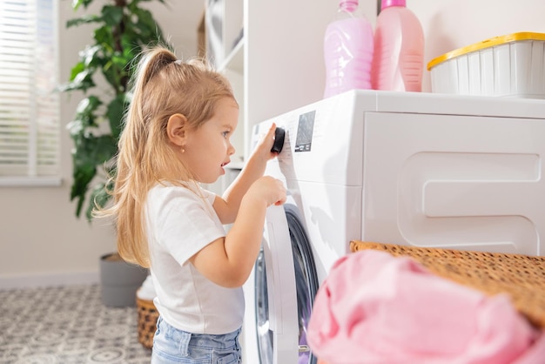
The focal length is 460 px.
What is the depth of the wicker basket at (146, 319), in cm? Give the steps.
Edges: (147, 299), (148, 349)
Actual span: about 20.0 cm
Span in pixels = sqrt((148 - 147)^2 + (349 - 299)^2) = 50 px
Depth = focal length * actual span / span in pixels = 460 * 20.0 / 50 = 184.0 cm
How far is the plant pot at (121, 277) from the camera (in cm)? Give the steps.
Edges: (115, 253), (115, 307)
Actual span: about 27.3 cm
Span in pixels = 307 - 253 = 54 px
Depth = focal length * actual span / span in pixels = 460 * 27.3 / 54 = 232.6 cm
